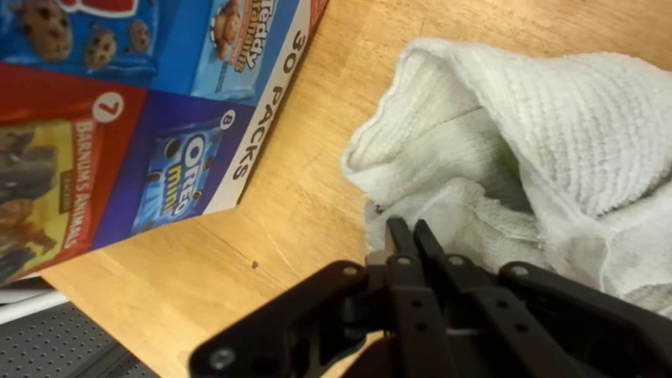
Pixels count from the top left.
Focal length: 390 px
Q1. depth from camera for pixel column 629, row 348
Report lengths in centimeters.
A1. That's 9.5 cm.

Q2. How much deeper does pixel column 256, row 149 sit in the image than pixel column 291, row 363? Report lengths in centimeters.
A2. It's 16.8 cm farther away.

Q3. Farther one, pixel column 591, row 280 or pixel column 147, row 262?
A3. It would be pixel column 147, row 262.

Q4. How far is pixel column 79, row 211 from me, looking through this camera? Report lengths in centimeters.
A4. It's about 14.8 cm away.

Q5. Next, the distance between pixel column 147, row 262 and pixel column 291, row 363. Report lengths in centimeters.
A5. About 27.9 cm.

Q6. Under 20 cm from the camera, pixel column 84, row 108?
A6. yes

